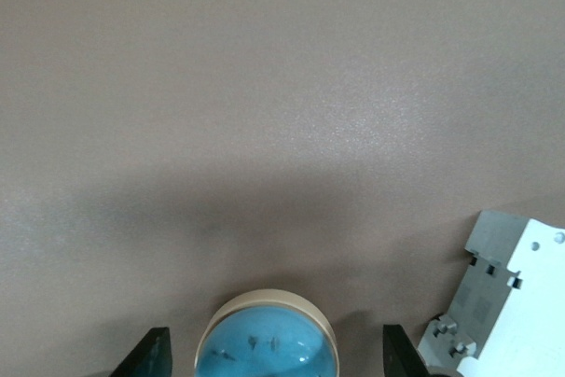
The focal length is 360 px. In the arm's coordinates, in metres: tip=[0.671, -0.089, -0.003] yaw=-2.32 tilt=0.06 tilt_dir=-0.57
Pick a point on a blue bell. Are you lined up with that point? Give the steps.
Blue bell: pixel (267, 358)
Spot straight below the gripper: (276, 332)
Gap right in the image ≈ -0.001 m
Gap up in the image ≈ 0.003 m
Image right, in the arm's axes = (cos(yaw), sin(yaw)) = (cos(-2.32), sin(-2.32)) = (-0.681, -0.732)
Image up, in the arm's axes = (-sin(yaw), cos(yaw)) = (0.732, -0.681)
Move = gap right × image right + gap up × image up = -0.001 × (-0.681, -0.732) + 0.003 × (0.732, -0.681) = (0.003, -0.001) m
New position = tip + move = (0.671, -0.089) + (0.003, -0.001) = (0.674, -0.090) m
Distance to move = √(0.003² + (-0.001)²) = 0.003 m
Lined up (within 0.02 m)? 0.003 < 0.02, so yes
